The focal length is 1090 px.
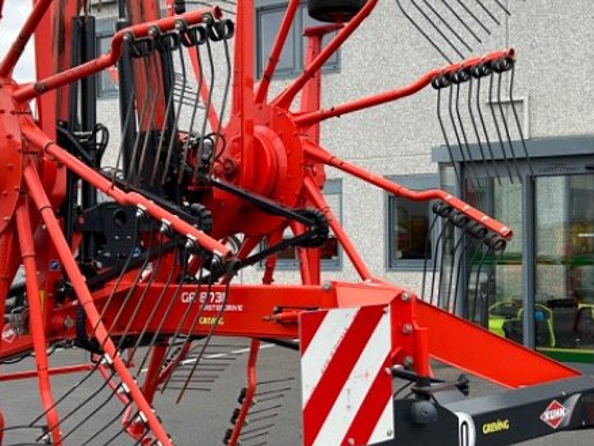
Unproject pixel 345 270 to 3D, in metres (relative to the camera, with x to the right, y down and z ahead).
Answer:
(0.66, 0.65, 14.73)

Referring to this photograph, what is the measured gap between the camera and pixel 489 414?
3.52 metres

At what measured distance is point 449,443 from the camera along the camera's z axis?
3.32 meters

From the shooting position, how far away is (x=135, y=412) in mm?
3937

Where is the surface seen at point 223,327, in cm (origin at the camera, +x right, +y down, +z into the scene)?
(-33, 47, 482)

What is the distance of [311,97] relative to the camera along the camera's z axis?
6326mm

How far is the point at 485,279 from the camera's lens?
36.8 feet

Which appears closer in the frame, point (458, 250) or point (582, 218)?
point (458, 250)

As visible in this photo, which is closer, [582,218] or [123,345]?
[123,345]

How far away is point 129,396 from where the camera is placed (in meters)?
3.96

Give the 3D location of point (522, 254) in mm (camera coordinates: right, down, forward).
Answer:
(2424, 343, 11737)

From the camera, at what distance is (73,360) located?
12.3m

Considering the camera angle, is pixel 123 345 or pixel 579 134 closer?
pixel 123 345

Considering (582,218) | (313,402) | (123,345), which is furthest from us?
(582,218)

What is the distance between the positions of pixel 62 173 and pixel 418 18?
9.99 m

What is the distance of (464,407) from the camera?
3.55m

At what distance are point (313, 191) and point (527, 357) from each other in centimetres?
201

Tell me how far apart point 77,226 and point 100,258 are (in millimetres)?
180

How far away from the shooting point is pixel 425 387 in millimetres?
3459

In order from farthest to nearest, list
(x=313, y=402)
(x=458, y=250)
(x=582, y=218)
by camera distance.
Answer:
1. (x=582, y=218)
2. (x=458, y=250)
3. (x=313, y=402)

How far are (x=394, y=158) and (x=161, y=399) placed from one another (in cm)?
588

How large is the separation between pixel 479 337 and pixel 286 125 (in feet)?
6.34

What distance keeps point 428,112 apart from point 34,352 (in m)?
10.2
